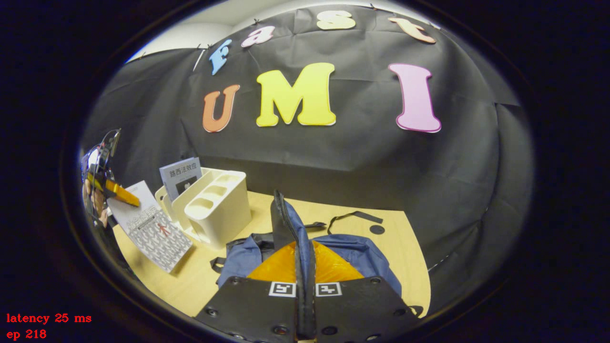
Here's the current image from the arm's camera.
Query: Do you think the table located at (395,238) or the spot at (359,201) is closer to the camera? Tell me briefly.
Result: The table located at (395,238), I think.
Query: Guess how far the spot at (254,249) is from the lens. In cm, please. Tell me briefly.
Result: Close to 36.9 centimeters.
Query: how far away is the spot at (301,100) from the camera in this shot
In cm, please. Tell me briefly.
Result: It's about 51.3 centimeters away.
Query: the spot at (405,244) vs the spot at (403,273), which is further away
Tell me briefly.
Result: The spot at (405,244) is the more distant one.
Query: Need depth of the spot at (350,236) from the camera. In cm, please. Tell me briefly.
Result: That's 38.2 centimeters.
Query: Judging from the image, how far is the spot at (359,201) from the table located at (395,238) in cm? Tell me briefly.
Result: I'd say 23.1 centimeters.
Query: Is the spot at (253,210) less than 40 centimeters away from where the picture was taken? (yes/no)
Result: No
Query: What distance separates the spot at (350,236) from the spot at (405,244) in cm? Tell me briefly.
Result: Approximately 20.8 centimeters.
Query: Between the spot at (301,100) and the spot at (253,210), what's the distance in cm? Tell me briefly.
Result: Roughly 52.5 centimeters in a straight line.
